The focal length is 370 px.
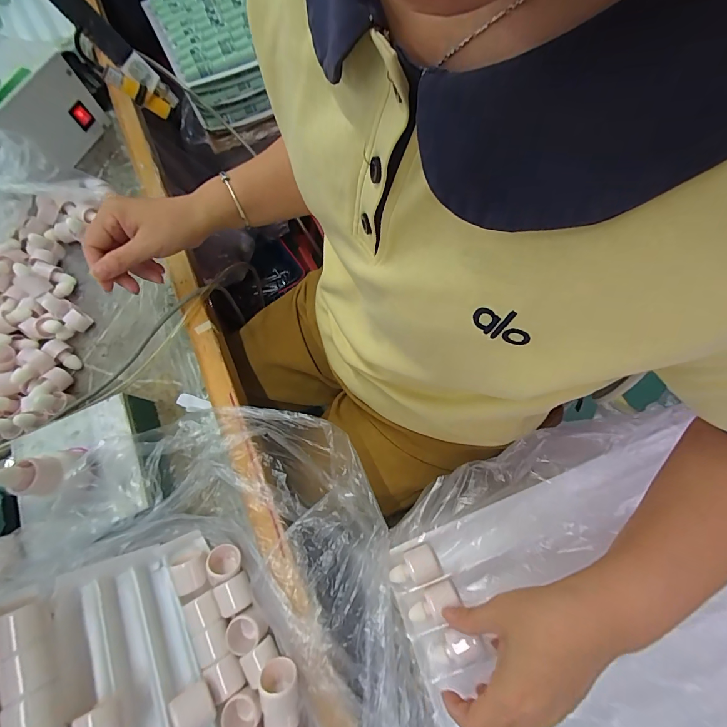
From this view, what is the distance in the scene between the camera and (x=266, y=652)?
0.323 m

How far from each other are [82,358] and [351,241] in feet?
1.293

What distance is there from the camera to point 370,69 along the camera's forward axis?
0.182 meters

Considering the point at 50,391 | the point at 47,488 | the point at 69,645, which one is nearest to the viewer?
the point at 69,645

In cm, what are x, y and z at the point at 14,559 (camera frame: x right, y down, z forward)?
(-30.2, 16.9, 31.8)

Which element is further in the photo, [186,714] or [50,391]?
[50,391]

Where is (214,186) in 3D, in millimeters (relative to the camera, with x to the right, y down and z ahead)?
(-156, -185, 383)

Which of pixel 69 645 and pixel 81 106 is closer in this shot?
pixel 69 645

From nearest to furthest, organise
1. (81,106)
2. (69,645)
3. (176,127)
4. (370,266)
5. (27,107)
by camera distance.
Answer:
(370,266) → (69,645) → (27,107) → (81,106) → (176,127)

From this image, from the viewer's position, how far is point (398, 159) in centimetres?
17.8

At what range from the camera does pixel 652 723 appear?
1.014 ft

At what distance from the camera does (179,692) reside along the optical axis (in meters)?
0.308

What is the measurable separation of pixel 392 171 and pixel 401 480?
37.5 cm

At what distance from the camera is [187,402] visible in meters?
0.415

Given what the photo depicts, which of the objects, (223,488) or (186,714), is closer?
(186,714)

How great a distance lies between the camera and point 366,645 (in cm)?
31.2

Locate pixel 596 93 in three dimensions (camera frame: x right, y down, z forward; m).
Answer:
(0.071, -0.082, 0.112)

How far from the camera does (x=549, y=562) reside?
1.154 feet

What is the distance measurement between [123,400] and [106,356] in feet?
0.375

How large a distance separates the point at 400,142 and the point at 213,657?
413 millimetres

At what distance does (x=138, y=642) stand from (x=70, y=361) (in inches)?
12.43

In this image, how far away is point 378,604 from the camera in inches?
12.75

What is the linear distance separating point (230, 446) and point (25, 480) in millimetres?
161
